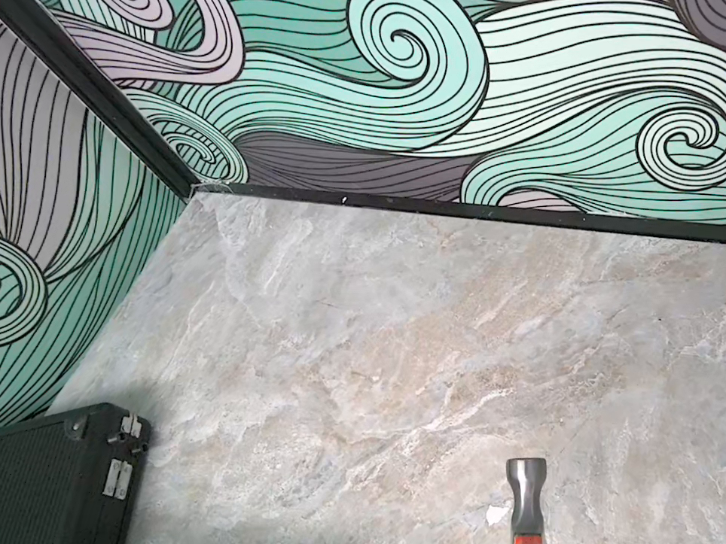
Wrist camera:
The spot at pixel (632, 213) has a depth from the camera of fifty-four centimetres.
Along the camera's viewing axis, the spot at pixel (166, 180) is eighty-nine centimetres out.
Comparing the spot at pixel (712, 411) with the spot at pixel (512, 184), the nearer to the camera is the spot at pixel (712, 411).
As the crow flies, the spot at pixel (319, 20) to the spot at pixel (512, 305) is thirty-three centimetres.
Seen from the camera, the spot at pixel (512, 305) lies at a depth of fifty-four centimetres.
The estimated depth of the spot at pixel (319, 20) from the camera is fifty-seven centimetres.
